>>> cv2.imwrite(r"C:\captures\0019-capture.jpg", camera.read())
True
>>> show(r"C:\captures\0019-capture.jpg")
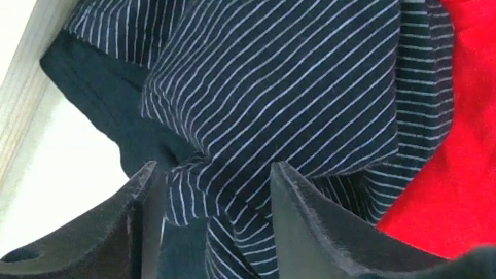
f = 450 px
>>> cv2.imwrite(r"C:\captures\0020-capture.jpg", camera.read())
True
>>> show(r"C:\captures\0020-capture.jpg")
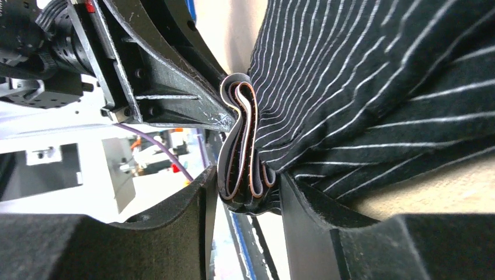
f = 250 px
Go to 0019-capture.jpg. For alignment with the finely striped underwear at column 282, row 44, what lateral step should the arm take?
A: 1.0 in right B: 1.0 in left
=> A
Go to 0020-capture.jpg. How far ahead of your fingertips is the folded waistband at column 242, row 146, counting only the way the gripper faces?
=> 0.3 in.
